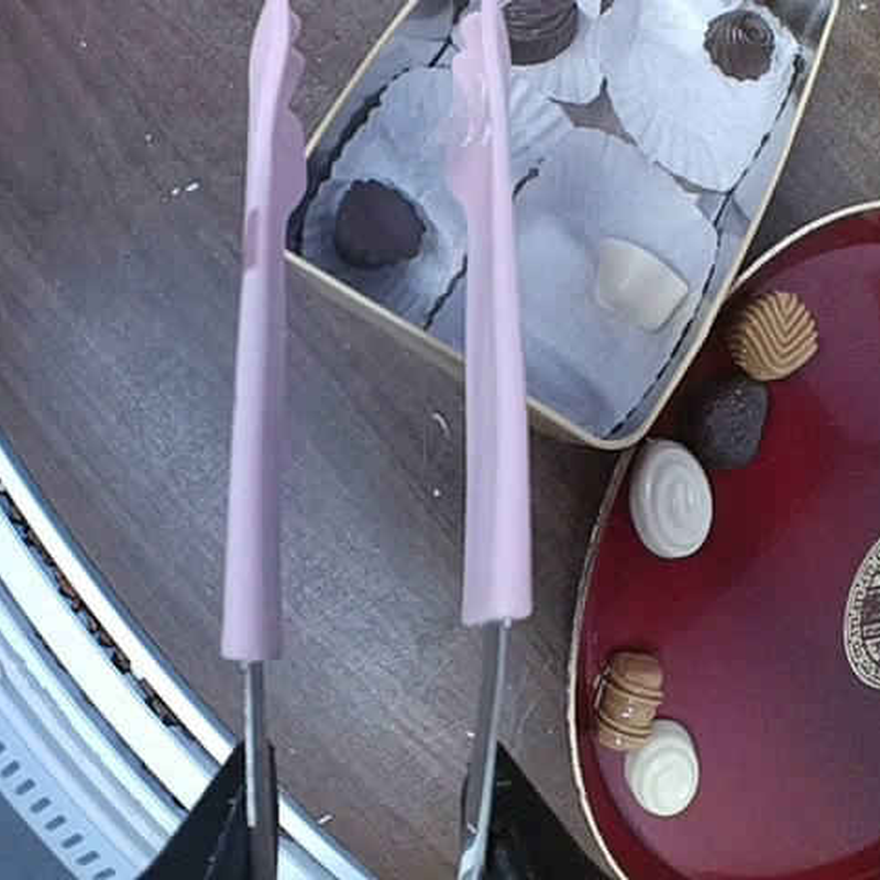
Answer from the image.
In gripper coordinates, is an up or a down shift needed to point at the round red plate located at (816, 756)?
down
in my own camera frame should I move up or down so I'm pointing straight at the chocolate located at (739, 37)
up
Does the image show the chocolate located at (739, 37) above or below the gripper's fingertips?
above
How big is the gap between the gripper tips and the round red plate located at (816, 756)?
213 mm
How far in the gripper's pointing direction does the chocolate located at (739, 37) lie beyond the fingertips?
146 mm
